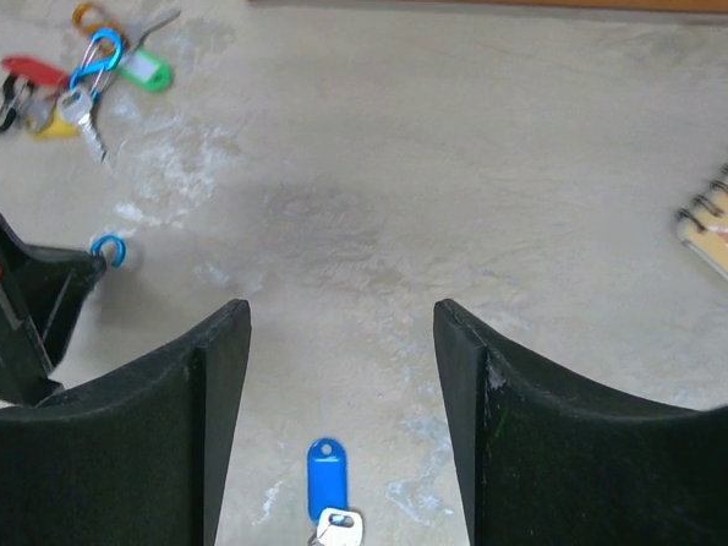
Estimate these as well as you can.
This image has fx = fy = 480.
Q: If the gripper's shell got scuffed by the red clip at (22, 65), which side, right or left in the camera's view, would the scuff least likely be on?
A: right
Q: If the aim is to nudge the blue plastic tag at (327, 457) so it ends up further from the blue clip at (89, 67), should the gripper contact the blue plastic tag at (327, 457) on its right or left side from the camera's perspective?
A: left
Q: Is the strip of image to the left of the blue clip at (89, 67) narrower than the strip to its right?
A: yes
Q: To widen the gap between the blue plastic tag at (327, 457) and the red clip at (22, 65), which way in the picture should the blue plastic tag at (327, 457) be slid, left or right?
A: right
